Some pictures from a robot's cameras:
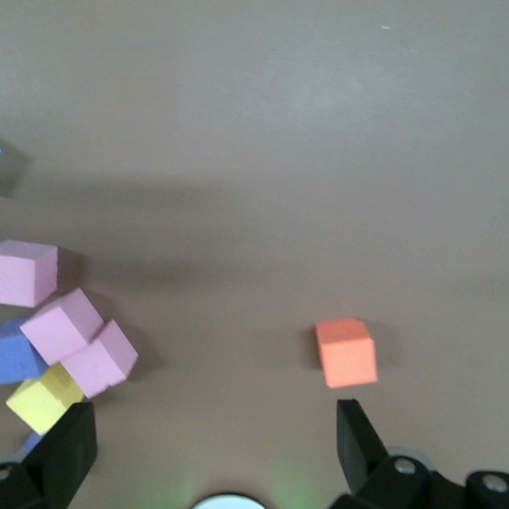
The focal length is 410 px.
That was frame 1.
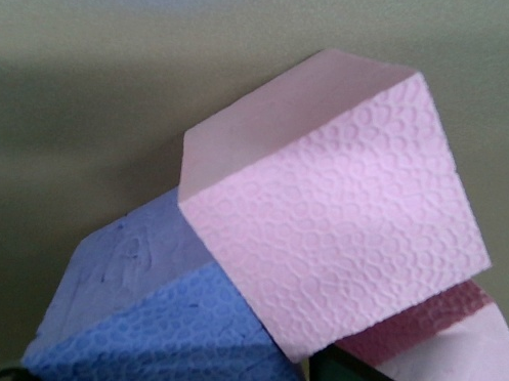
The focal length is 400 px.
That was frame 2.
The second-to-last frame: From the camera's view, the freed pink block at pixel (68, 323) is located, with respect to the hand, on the left.
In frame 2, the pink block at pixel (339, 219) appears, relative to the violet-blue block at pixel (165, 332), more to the right.
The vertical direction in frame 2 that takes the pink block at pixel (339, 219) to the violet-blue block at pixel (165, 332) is down.
